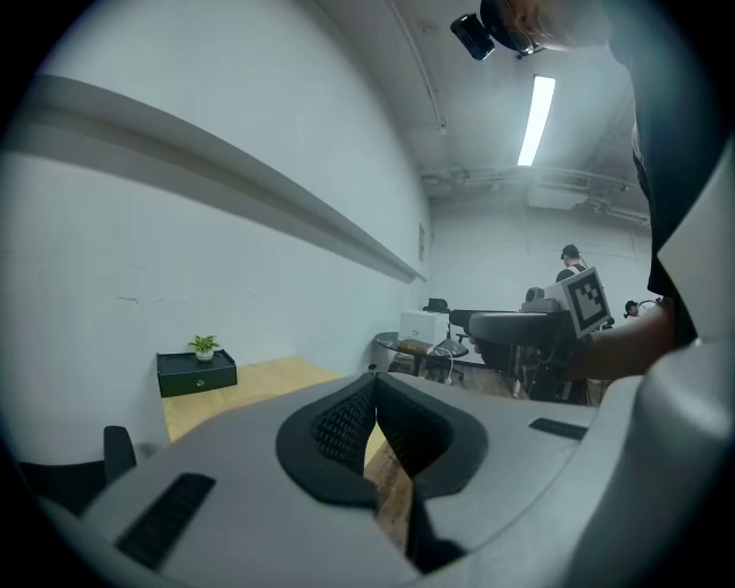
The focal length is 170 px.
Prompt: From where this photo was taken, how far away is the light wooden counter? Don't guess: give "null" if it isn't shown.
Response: 52cm.

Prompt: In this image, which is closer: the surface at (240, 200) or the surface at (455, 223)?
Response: The surface at (240, 200).

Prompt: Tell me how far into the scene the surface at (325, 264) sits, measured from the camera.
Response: 101cm.

